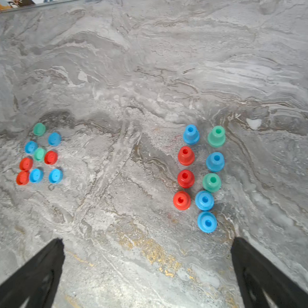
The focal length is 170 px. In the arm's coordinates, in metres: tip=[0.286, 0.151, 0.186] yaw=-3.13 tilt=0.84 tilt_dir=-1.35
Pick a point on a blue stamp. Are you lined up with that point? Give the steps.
Blue stamp: at (206, 221)
Spot straight below the gripper: (177, 229)
Error right in the image ≈ 0.042 m
Error up in the image ≈ 0.012 m
Image right, in the arm's axes = (cos(yaw), sin(yaw)) = (cos(-3.13), sin(-3.13)) = (-1.000, -0.012)
Image up, in the arm's axes = (-sin(yaw), cos(yaw)) = (0.012, -1.000)
Move = error right × image right + error up × image up = 0.042 × (-1.000, -0.012) + 0.012 × (0.012, -1.000) = (-0.042, -0.013) m
Target = tip + move = (0.286, 0.151) + (-0.042, -0.013) = (0.244, 0.138) m
Distance to move = √((-0.042)² + (-0.013)²) = 0.044 m
Lined up (within 0.02 m)? 0.044 ≥ 0.02, so no
